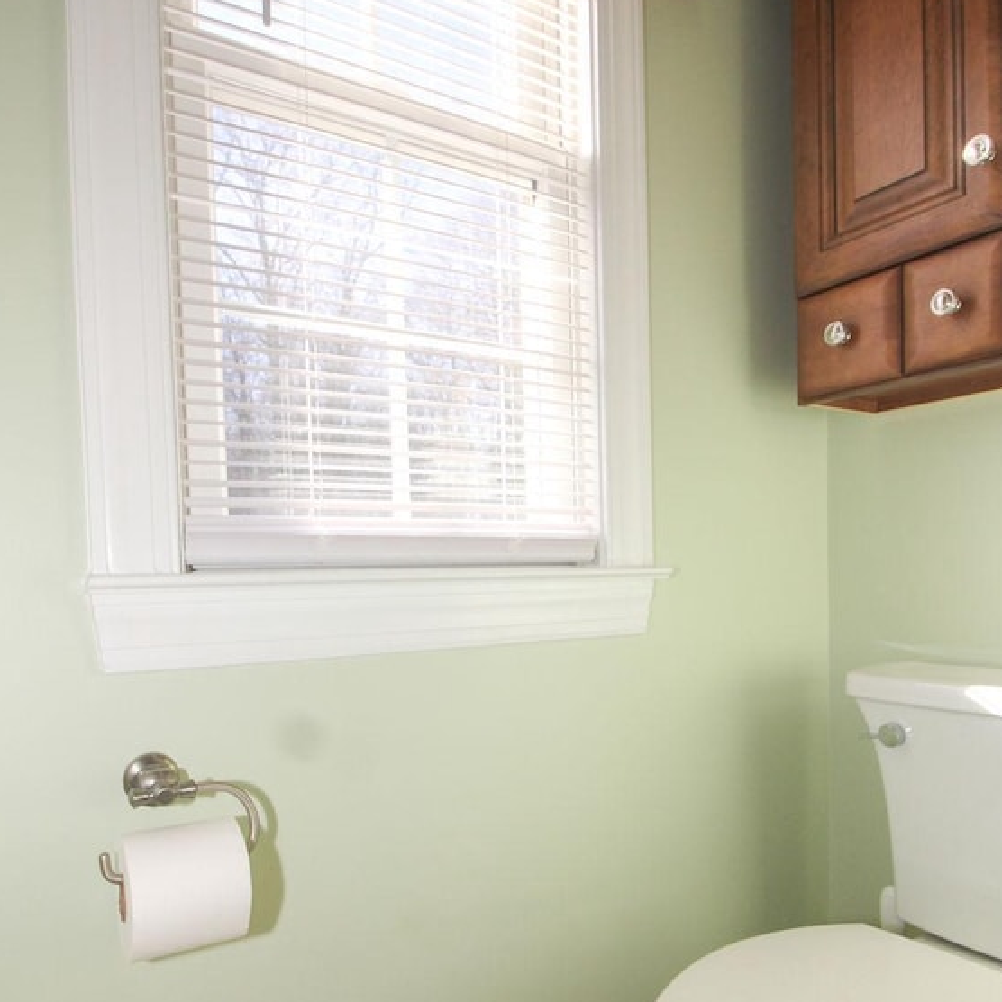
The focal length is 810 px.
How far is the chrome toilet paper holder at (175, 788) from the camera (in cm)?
92.2
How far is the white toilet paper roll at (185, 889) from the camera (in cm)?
86.3
